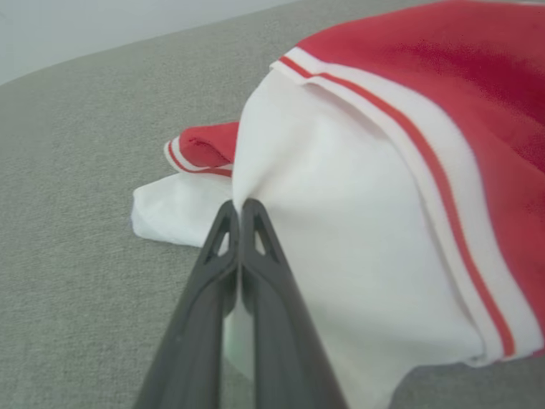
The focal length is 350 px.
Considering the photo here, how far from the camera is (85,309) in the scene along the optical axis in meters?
0.162

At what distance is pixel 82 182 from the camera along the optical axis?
0.212 meters

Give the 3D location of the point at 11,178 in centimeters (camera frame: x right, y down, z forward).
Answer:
(-19.0, -1.9, 23.1)

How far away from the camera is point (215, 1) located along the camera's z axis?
48.5cm

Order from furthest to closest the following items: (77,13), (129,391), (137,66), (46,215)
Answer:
(77,13) > (137,66) > (46,215) > (129,391)

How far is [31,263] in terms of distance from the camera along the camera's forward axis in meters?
0.182

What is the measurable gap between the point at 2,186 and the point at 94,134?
0.250 ft

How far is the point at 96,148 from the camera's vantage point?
0.755 ft

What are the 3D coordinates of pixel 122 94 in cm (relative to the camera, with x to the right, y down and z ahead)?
(-12.2, -9.0, 26.8)

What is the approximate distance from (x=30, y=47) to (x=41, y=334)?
52.7cm

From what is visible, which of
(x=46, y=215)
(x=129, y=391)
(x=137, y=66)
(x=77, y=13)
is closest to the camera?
(x=129, y=391)

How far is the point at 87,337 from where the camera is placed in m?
0.154

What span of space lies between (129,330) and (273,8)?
29.8cm

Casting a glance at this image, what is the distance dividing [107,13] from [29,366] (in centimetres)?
50.0

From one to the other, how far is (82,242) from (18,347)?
2.37 inches

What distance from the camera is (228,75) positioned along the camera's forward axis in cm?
25.4

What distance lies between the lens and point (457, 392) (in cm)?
12.8

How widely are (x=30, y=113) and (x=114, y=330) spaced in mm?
240

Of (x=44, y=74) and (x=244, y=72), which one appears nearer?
(x=244, y=72)

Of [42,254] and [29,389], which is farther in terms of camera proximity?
[42,254]

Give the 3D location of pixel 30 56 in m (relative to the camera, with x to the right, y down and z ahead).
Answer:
(-0.386, -0.237, 0.503)

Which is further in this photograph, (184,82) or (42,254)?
(184,82)

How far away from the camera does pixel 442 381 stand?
131 mm
